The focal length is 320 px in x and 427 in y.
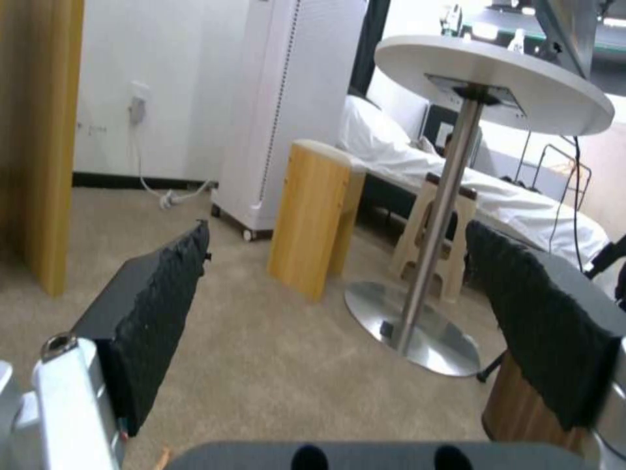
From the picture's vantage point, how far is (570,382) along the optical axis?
0.079 metres

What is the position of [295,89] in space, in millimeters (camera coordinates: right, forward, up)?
(-90, 1403, 480)

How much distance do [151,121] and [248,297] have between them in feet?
3.143

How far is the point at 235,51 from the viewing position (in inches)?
72.63

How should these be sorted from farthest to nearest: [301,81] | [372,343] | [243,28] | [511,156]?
[511,156]
[243,28]
[301,81]
[372,343]

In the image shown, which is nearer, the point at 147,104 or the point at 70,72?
the point at 70,72

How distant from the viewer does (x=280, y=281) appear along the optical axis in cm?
123.6

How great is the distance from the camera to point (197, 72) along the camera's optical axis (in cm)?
168.6

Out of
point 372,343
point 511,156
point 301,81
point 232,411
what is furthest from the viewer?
point 511,156

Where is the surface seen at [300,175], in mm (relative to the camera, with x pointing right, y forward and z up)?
(-58, 1171, 160)

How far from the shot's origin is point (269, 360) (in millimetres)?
833

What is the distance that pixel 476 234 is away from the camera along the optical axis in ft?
0.388

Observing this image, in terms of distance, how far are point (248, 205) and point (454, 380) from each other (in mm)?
981

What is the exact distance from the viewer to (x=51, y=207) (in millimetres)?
710

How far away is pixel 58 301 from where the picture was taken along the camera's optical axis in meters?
0.744

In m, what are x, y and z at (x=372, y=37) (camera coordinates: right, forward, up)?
(0.534, 2.985, 1.387)

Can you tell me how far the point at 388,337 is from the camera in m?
1.121

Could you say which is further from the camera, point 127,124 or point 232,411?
point 127,124

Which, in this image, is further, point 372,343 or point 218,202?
point 218,202

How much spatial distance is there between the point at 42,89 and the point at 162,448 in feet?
2.097

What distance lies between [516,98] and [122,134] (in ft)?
5.262

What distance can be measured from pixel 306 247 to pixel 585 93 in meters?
0.873

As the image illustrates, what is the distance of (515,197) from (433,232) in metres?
1.053
